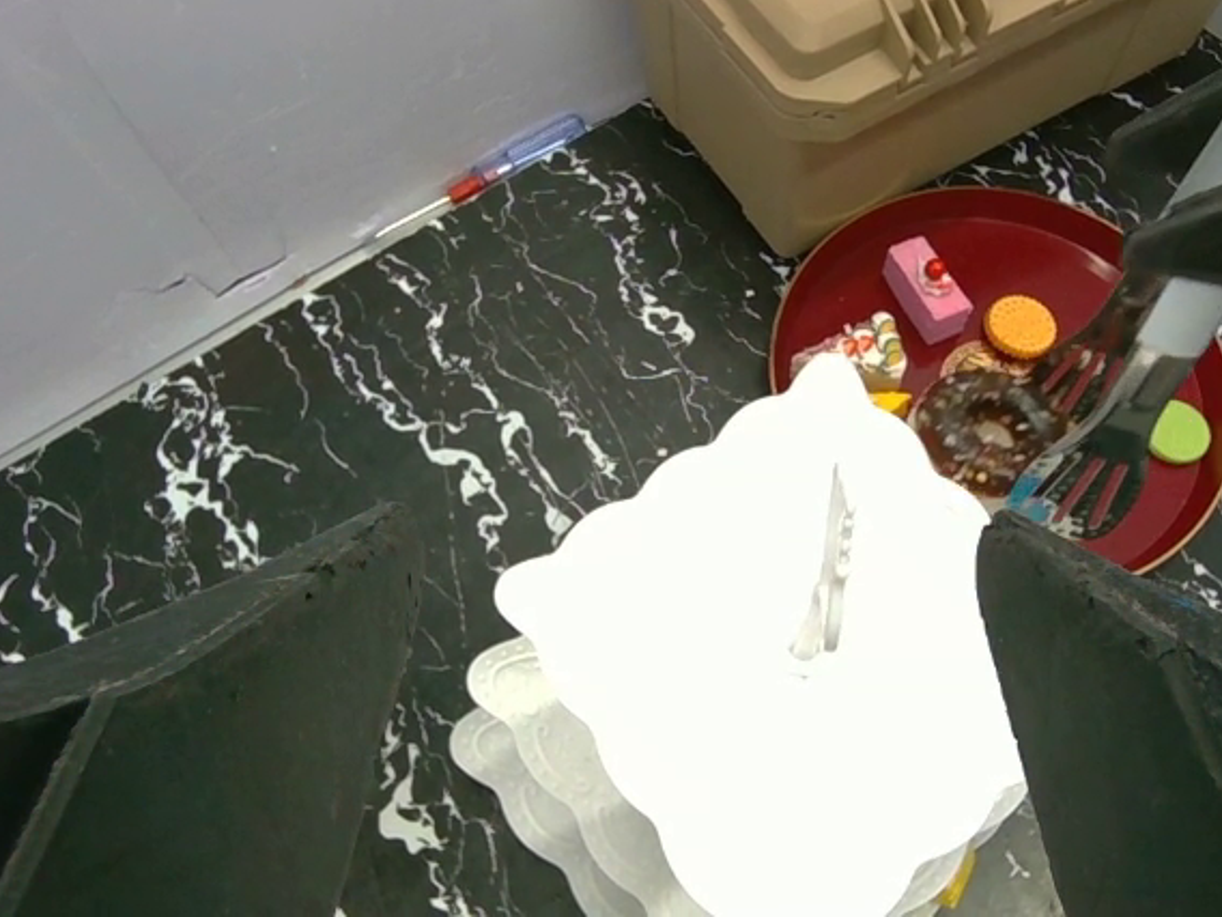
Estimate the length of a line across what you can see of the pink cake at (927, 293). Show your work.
Physical span ≈ 7.1 cm
Endpoints: (895, 248), (956, 334)
Span in pixels = √((956 - 895)² + (334 - 248)²) = 105 px
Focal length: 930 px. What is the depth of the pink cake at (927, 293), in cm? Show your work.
Distance = focal length · physical span / span in pixels = 930 · 7.1 / 105 = 62.9 cm
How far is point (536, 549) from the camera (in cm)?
57.8
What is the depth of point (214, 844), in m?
0.09
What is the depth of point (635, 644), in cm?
29.2
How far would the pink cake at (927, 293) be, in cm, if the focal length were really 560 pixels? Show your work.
Distance = focal length · physical span / span in pixels = 560 · 7.1 / 105 = 37.9 cm
